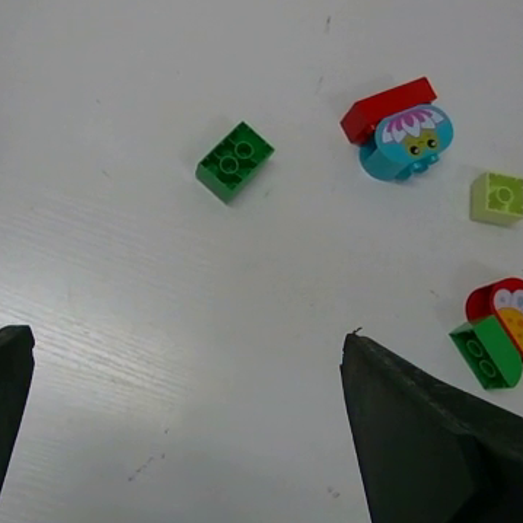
**Which side should the gripper move toward to increase its distance from the small green brick seen at 241,155?**
left

**Does forward motion of 0.6 meters put the gripper's fingertips on the far side of the point level with the small green brick seen at 241,155? Write 1 for yes and 0 for no.**
1

